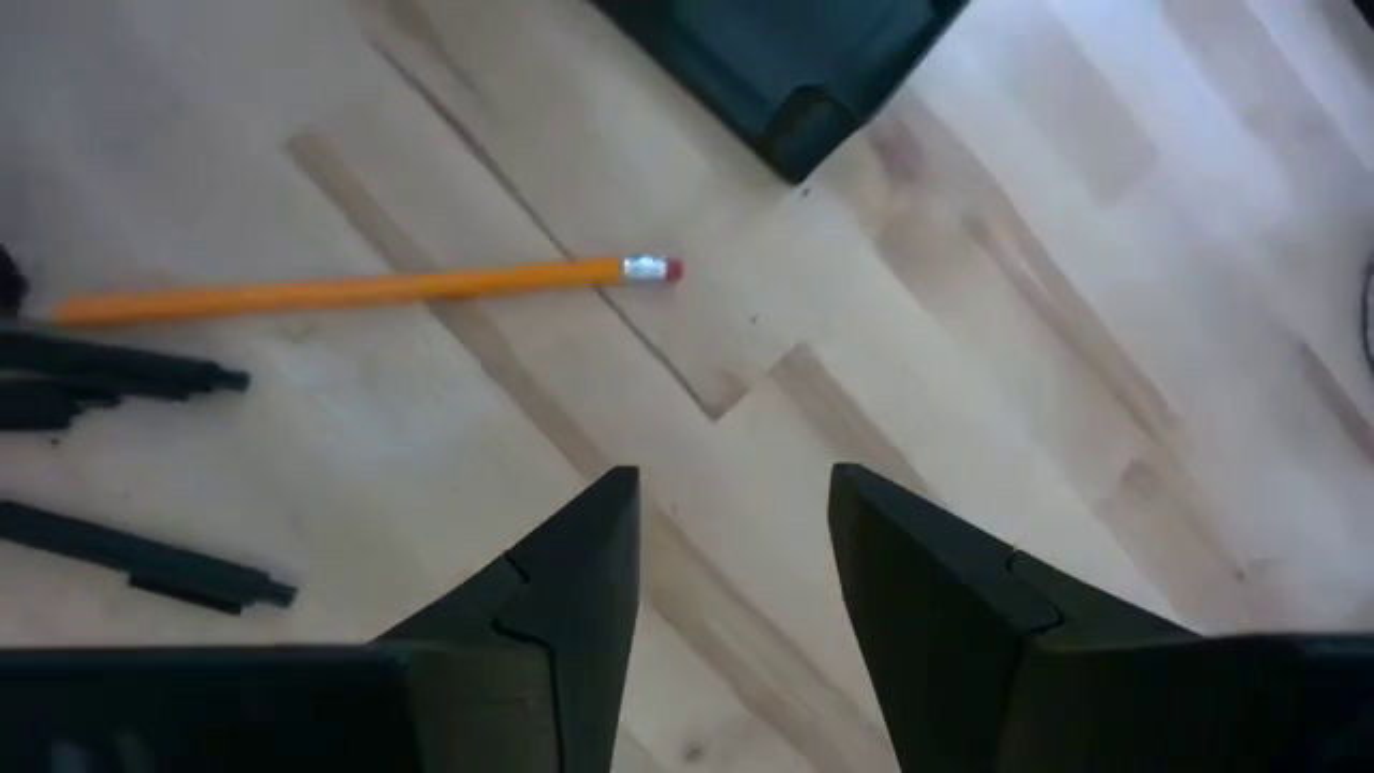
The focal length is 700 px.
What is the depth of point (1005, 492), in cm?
26.1
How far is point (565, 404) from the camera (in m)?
0.225
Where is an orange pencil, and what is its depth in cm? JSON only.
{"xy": [370, 290], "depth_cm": 21.3}
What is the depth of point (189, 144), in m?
0.205
